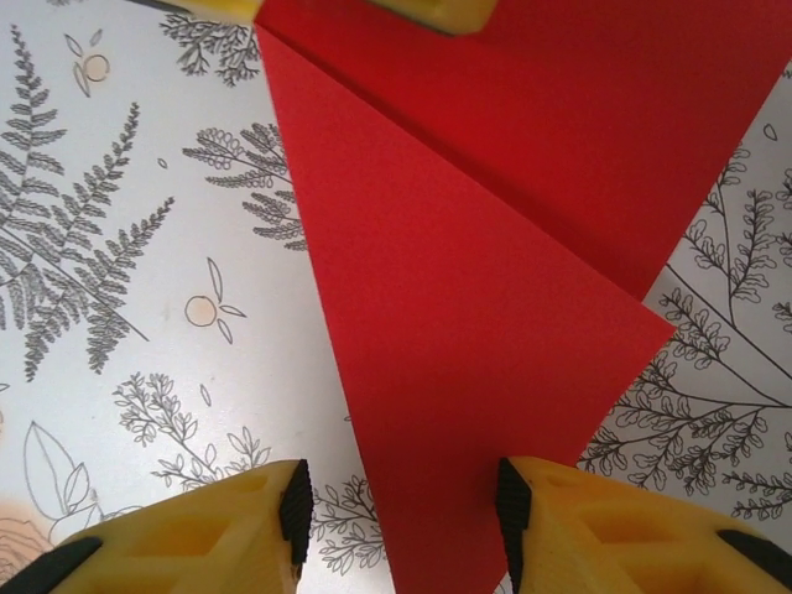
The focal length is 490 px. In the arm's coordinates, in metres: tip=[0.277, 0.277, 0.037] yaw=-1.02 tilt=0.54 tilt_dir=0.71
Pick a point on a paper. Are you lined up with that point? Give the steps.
Paper: at (470, 322)
Going straight down, the gripper lands at: (410, 465)
Offset right in the image ~ 0.014 m
Offset up in the image ~ 0.031 m
Image right, in the arm's axes = (cos(yaw), sin(yaw)) = (cos(-1.02), sin(-1.02)) = (0.523, -0.852)
Image up, in the arm's axes = (-sin(yaw), cos(yaw)) = (0.852, 0.523)
Move = offset right * image right + offset up * image up = 0.014 * (0.523, -0.852) + 0.031 * (0.852, 0.523) = (0.034, 0.004) m
Target = tip + move = (0.277, 0.277) + (0.034, 0.004) = (0.311, 0.281) m
Length of the move = sqrt(0.034**2 + 0.004**2) = 0.034 m
Lined up (within 0.02 m)? 0.034 >= 0.02, so no
